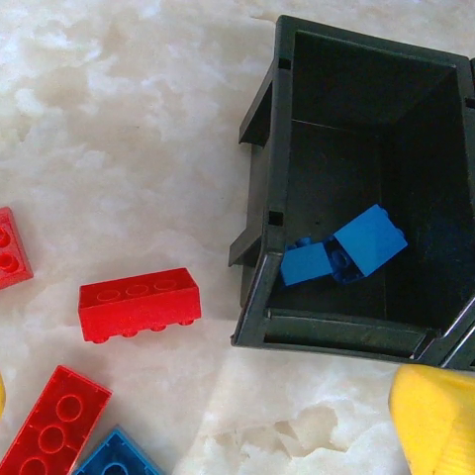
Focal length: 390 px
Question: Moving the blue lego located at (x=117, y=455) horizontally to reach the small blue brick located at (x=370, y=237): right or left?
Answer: right

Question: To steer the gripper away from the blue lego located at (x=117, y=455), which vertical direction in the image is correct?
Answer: up

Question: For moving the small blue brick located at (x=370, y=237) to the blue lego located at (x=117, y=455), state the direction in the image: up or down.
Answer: down

